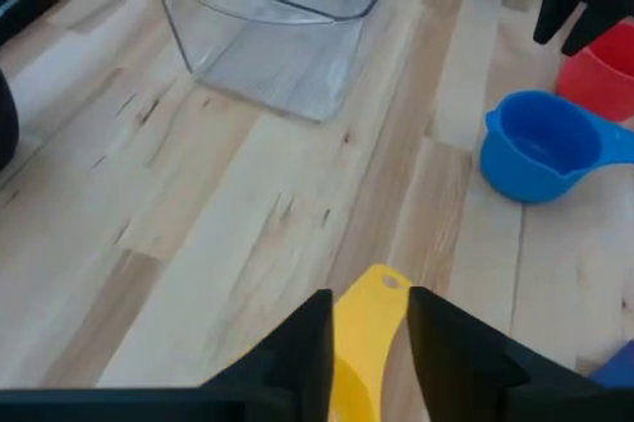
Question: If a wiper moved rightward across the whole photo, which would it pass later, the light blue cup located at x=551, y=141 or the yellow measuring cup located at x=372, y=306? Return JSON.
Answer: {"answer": "the light blue cup"}

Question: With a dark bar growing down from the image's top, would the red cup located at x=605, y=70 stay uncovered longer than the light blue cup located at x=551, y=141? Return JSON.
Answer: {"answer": "no"}

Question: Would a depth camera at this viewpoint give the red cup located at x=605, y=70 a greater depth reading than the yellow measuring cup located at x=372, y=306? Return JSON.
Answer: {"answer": "yes"}

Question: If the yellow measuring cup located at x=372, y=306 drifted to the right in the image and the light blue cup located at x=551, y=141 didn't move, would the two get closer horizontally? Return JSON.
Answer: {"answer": "yes"}

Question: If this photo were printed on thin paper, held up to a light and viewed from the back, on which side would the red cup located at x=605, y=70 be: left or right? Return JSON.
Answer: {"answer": "left"}

